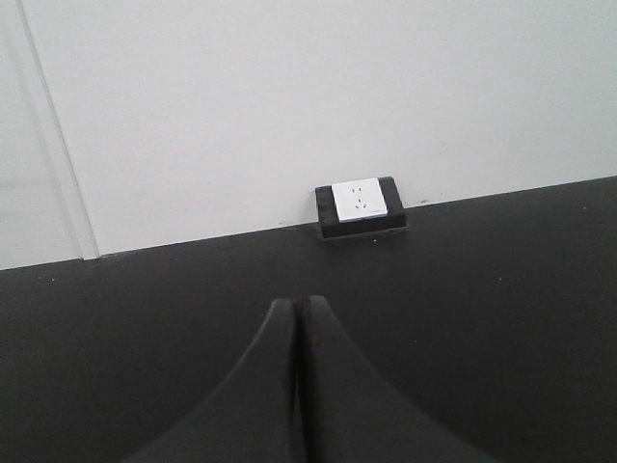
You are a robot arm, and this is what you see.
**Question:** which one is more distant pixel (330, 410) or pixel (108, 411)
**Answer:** Pixel (108, 411)

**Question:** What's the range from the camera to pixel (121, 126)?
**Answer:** 32.2 in

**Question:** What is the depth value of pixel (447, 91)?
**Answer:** 32.6 in

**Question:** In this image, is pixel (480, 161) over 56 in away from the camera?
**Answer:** No

